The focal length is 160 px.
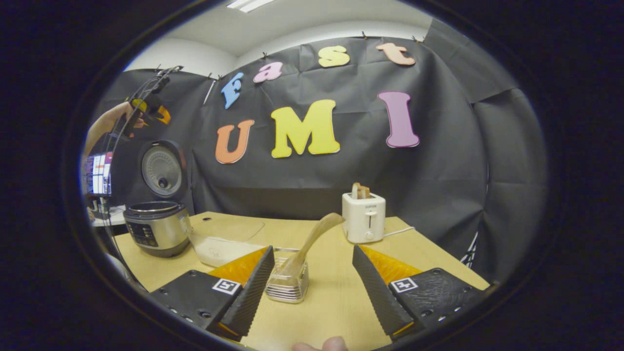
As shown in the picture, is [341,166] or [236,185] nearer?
[341,166]

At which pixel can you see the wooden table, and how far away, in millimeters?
[332, 302], 223 millimeters

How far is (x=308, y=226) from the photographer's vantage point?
0.676m

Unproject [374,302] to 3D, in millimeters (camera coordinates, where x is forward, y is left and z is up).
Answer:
(74, -43, -85)

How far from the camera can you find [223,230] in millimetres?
608

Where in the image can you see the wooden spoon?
[316,234]

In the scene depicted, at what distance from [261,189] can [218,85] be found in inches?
48.34

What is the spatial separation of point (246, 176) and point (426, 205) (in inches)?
36.44

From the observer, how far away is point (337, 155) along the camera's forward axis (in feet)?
2.180

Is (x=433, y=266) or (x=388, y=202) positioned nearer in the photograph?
(x=433, y=266)

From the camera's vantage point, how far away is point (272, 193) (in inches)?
31.07

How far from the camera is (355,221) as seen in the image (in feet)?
1.524

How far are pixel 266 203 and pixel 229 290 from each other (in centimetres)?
77.5

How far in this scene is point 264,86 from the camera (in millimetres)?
799

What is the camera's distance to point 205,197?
988 mm

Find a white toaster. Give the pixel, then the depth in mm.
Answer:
(364,217), 459 mm

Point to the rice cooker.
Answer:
(156, 226)

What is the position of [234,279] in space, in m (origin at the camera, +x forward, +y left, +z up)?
(0.080, 0.050, -0.067)

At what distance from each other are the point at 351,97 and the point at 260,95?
572mm

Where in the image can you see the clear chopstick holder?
(287, 285)

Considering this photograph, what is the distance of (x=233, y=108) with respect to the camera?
892 millimetres
